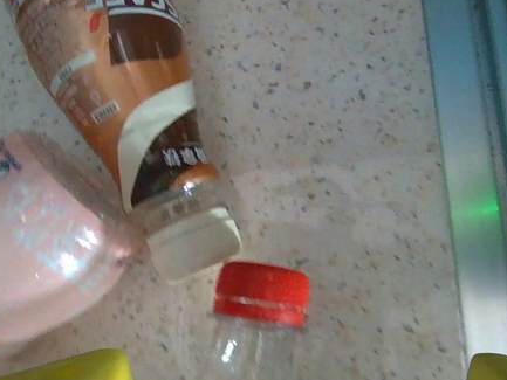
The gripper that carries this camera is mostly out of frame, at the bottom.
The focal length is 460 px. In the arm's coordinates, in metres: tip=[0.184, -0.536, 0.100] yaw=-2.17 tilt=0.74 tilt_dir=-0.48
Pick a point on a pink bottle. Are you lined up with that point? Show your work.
Pink bottle: at (24, 244)
Going straight down, the gripper lands at: (321, 355)
Offset right in the picture ≈ -0.084 m
Offset up in the picture ≈ 0.033 m
Picture right, in the arm's axes = (cos(yaw), sin(yaw)) = (cos(-2.17), sin(-2.17)) = (-0.564, -0.826)
Picture up, in the arm's axes = (-sin(yaw), cos(yaw)) = (0.826, -0.564)
Move = offset right × picture right + offset up × picture up = -0.084 × (-0.564, -0.826) + 0.033 × (0.826, -0.564) = (0.075, 0.051) m
New position = tip + move = (0.184, -0.536) + (0.075, 0.051) = (0.259, -0.485) m
Distance to move = √(0.075² + 0.051²) = 0.091 m
Lined up (within 0.02 m)? 0.091 ≥ 0.02, so no
